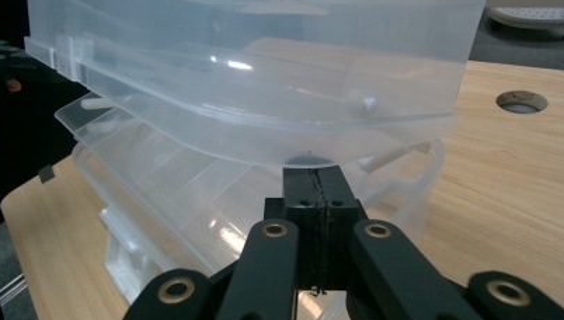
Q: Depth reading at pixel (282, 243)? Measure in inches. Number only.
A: 3
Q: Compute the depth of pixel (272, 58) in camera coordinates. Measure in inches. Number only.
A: 4
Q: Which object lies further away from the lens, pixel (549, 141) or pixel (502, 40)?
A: pixel (502, 40)
